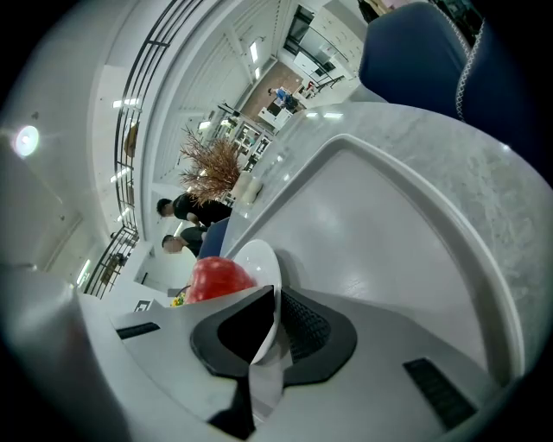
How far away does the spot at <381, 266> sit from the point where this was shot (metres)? 0.069 metres
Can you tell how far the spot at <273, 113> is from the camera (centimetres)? 385.4 centimetres
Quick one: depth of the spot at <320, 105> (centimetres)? 30.0 centimetres
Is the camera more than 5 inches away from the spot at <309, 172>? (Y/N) Y
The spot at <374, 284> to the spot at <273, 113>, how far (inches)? 217.1 inches
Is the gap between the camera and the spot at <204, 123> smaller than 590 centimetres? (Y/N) Y
